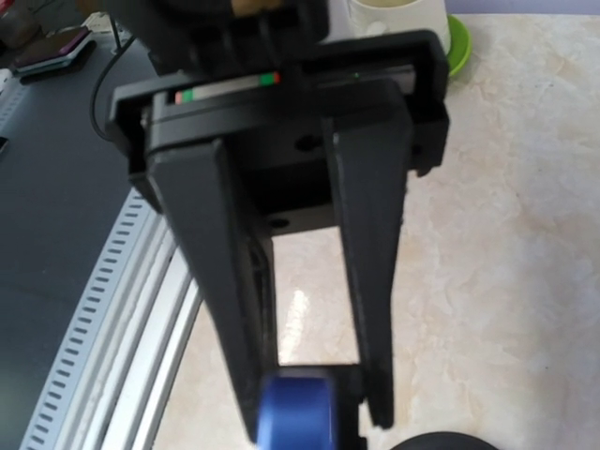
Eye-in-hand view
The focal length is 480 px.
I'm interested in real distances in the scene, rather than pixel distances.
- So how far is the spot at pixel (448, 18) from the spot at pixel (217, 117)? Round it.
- Approximately 46 centimetres.
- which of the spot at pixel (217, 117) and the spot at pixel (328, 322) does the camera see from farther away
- The spot at pixel (328, 322).
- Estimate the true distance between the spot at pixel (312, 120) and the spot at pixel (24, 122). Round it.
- Approximately 70 centimetres.
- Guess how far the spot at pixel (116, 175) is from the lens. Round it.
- Approximately 53 centimetres.
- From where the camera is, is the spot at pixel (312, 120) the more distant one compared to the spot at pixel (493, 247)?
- No.
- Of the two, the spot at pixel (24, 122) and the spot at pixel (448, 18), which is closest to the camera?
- The spot at pixel (448, 18).
